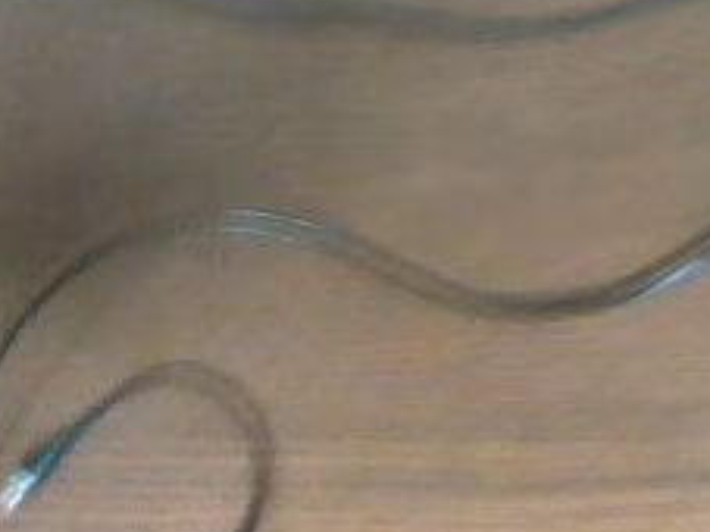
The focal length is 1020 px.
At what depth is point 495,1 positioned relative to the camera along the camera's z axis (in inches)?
17.38

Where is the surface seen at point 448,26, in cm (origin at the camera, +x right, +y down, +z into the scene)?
(4.2, -10.5, 44.6)

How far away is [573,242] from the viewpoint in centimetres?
40.0

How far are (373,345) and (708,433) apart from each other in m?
0.138

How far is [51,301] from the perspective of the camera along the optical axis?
47.9 cm

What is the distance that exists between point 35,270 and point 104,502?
11.0 cm

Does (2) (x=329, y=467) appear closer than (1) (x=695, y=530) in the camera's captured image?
No

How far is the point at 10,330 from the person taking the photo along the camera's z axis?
48.2cm

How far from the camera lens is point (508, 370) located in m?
0.396

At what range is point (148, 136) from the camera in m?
0.485

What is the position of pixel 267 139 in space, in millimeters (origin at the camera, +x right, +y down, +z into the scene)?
(-36, -55, 463)

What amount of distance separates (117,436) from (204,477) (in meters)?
0.044

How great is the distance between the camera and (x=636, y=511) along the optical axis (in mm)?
365

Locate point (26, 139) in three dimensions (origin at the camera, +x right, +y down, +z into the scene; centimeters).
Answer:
(-14.7, -5.8, 50.7)

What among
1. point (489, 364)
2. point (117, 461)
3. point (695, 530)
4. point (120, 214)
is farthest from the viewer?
point (120, 214)

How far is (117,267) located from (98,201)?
34mm

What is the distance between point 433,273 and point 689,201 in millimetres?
108

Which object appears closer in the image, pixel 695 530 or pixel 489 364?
pixel 695 530

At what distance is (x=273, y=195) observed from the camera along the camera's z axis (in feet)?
1.488

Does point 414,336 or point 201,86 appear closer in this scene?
point 414,336

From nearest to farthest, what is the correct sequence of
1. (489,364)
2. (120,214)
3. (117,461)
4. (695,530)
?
(695,530) → (489,364) → (117,461) → (120,214)

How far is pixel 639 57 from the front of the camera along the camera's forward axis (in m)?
0.411
